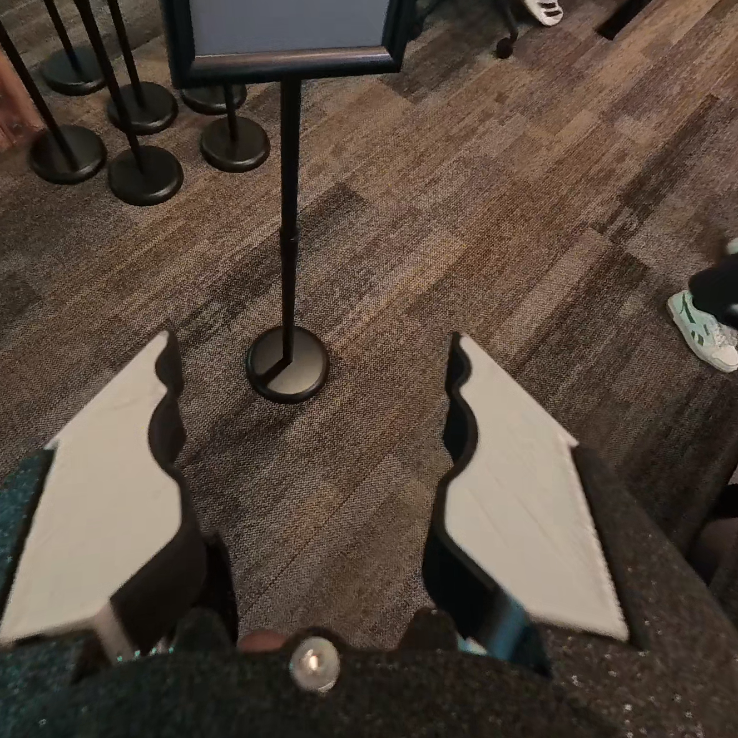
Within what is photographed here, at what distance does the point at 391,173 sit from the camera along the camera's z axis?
1648 millimetres

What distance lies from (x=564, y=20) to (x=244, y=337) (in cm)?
208.3

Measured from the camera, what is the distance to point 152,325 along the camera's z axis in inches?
50.30

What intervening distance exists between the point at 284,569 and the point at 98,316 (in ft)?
2.96

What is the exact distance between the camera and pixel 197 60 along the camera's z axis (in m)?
0.40

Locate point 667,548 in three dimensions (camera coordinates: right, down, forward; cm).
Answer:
(4.5, 2.8, 7.5)

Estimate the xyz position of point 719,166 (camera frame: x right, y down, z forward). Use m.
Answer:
(1.331, -0.782, 1.914)

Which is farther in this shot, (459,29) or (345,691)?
(459,29)

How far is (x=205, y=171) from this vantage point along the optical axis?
1519 mm

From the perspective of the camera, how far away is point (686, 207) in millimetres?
1804

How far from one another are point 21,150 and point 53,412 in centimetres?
97.7

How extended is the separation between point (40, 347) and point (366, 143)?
1.31m

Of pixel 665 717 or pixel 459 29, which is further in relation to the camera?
pixel 459 29

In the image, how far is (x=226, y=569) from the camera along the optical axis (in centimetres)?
107.6

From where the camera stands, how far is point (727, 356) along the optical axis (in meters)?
1.52

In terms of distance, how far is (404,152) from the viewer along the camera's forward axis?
1.70 m
